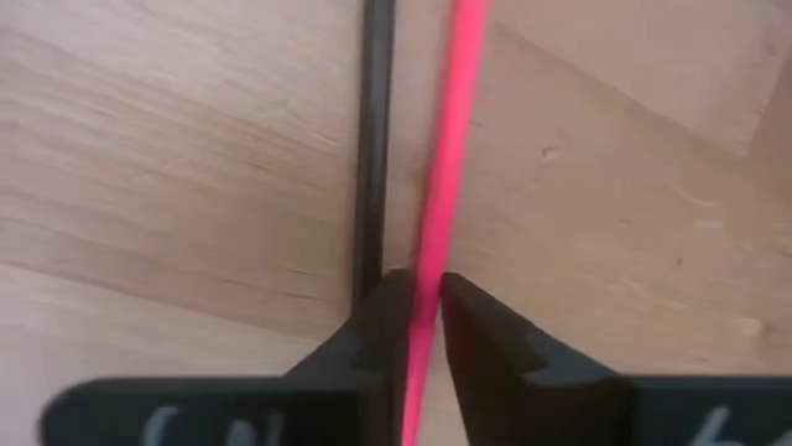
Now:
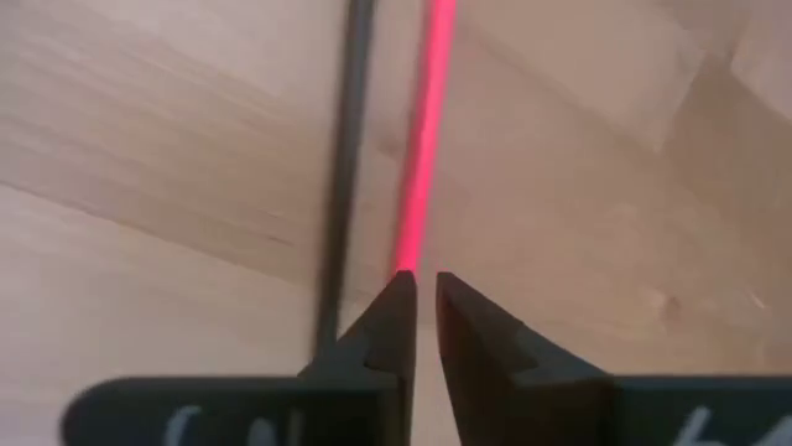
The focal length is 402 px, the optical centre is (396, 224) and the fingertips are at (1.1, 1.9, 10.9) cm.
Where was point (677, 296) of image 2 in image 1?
[773, 324]
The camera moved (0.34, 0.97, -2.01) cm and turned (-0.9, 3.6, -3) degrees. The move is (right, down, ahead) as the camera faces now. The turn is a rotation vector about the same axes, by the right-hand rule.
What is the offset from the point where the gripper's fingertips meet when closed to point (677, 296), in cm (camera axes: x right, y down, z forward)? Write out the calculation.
Match in image 1: (773, 324)
Lens distortion: small
Corrected for the turn = (773, 324) rotated by (0.9, -3.6, 3) degrees = (722, 330)
Parallax in x = 722 − 677 = 45 px
Pixels from centre = 722 − 396 = 326 px
Depth = (focal length × move right − pixels from centre × move ahead) / parallax = (402 × 0.34 − 326 × (-2.01)) / 45 = (136.68 − (-655.26)) / 45 = 791.94 / 45 = 17.6 cm
Right of the camera ≈ 12.5 cm
Down from the camera ≈ 3.2 cm
From the fingertips = (right, down, depth) − fingertips = (12.5, 3.2, 17.6) − (1.1, 1.9, 10.9) = (11.4, 1.3, 6.7) cm
Is that point where the fingertips would close? no
